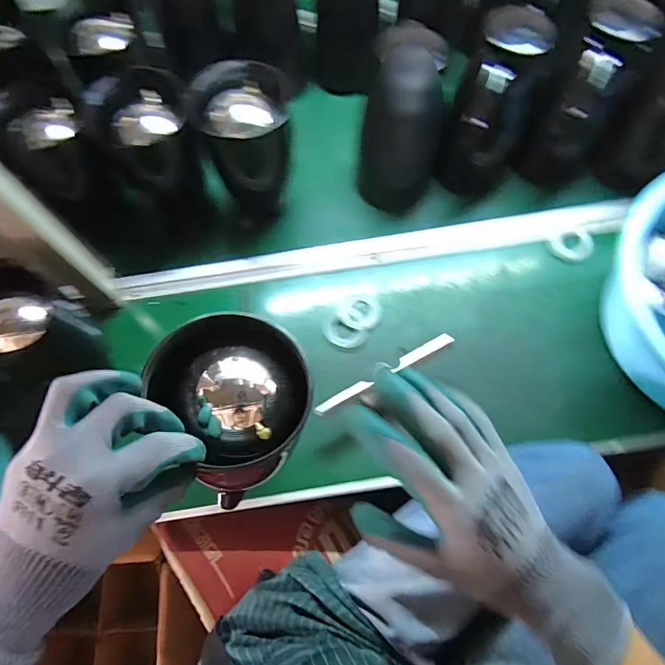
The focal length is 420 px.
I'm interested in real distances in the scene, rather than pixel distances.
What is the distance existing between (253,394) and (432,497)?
172mm

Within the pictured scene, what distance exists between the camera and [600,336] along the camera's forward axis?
0.61 meters

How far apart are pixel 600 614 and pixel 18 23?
3.217ft

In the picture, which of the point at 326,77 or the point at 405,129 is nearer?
the point at 405,129

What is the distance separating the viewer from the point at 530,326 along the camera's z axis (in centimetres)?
62.2

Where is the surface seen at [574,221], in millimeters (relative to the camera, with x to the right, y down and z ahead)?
(393, -176, 707)

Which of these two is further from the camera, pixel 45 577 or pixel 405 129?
pixel 405 129

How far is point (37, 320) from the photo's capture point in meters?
0.48

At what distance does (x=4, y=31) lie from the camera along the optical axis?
25.87 inches

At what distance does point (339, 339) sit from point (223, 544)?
33.8cm

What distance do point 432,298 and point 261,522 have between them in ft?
1.38

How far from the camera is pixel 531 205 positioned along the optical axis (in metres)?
0.73

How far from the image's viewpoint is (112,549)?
252 mm

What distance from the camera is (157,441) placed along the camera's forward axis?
26.2cm

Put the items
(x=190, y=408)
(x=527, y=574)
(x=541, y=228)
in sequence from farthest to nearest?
1. (x=541, y=228)
2. (x=190, y=408)
3. (x=527, y=574)

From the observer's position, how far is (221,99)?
23.57 inches

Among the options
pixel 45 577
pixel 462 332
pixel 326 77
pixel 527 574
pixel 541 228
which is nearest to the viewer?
pixel 45 577

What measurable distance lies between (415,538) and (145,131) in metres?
0.59

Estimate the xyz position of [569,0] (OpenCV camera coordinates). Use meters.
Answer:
(0.389, -0.540, 0.749)

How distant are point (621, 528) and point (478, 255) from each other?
42.4 centimetres

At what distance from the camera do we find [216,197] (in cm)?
67.4

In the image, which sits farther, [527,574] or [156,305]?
[156,305]

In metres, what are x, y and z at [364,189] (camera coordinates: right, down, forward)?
(0.053, -0.232, 0.719)
